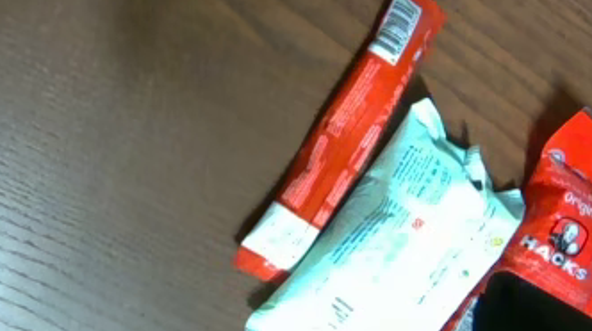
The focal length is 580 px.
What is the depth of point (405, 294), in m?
0.26
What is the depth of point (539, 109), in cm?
29.8
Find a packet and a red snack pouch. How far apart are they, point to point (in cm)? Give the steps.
Packet: at (361, 308), depth ≈ 25.9 cm
Red snack pouch: at (341, 143), depth ≈ 26.8 cm
Gap across the image ≈ 7.4 cm
Depth gap = 26.8 − 25.9 = 0.9 cm
Total distance = √(gap across the image² + depth gap²) = √(7.4² + 0.9²) = 7.5 cm
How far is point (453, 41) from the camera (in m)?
0.29
